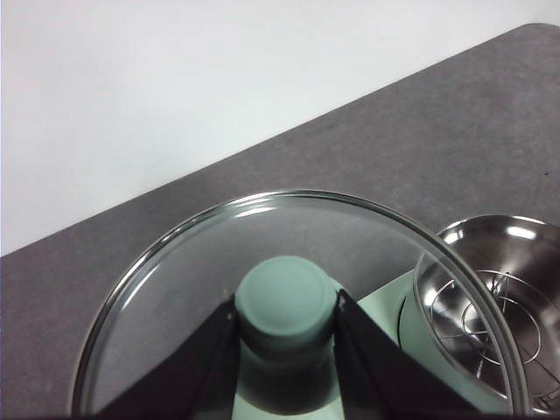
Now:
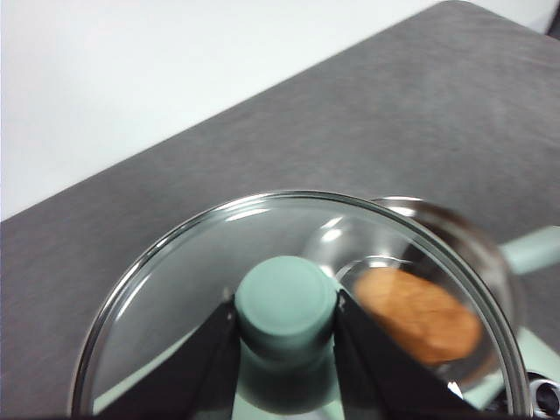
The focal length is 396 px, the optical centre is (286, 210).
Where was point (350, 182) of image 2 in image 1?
[437, 199]
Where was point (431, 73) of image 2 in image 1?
[519, 94]
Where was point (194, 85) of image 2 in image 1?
[286, 95]
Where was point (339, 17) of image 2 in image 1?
[427, 36]
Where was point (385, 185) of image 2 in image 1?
[474, 203]
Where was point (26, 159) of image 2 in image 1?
[132, 156]
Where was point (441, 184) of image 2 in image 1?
[533, 207]
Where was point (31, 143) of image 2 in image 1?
[138, 141]
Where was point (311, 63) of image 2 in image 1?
[394, 79]
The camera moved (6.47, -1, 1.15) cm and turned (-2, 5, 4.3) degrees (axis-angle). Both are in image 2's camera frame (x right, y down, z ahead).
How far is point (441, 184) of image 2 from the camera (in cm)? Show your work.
Same point in image 1: (533, 207)
Lens distortion: small
With the camera's turn undone = (533, 207) rotated by (2, -5, -4.3) degrees = (486, 177)
Shift in x = 486 − 441 = 45 px
Pixels from centre = 486 − 286 = 200 px
Depth = (focal length × move right − pixels from centre × move ahead) ÷ shift = (396 × 6.47 − 200 × 1.15) ÷ 45 = (2562.12 − 230) ÷ 45 = 2332.12 ÷ 45 = 51.8 cm
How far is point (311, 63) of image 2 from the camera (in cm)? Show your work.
Same point in image 1: (394, 79)
Lens distortion: small
With the camera's turn undone = (394, 79) rotated by (2, -5, -4.3) degrees = (348, 60)
Shift in x = 348 − 311 = 37 px
Pixels from centre = 348 − 286 = 62 px
Depth = (focal length × move right − pixels from centre × move ahead) ÷ shift = (396 × 6.47 − 62 × 1.15) ÷ 37 = (2562.12 − 71.3) ÷ 37 = 2490.82 ÷ 37 = 67.3 cm
